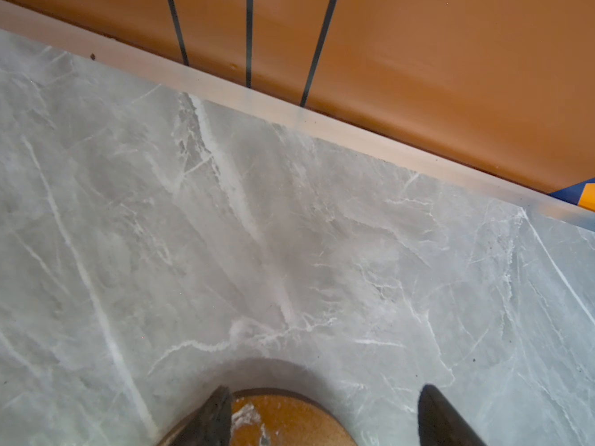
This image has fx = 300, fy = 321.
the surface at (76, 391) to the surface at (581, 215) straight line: 329 mm
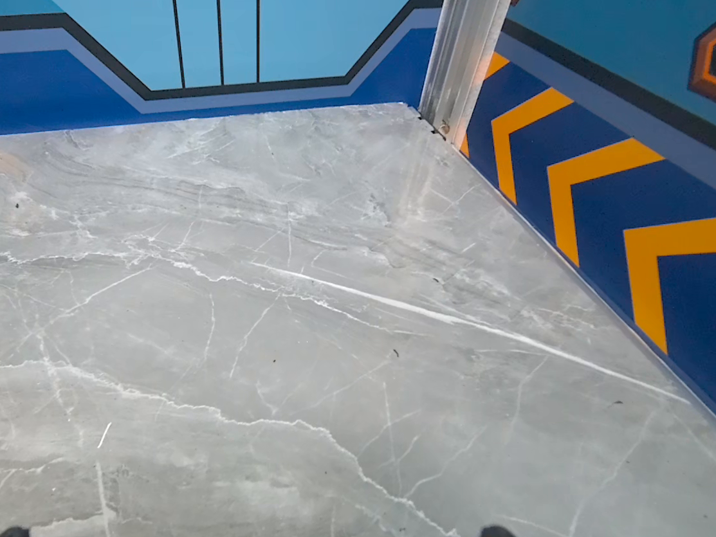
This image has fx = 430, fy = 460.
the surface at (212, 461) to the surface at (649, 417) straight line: 206 mm
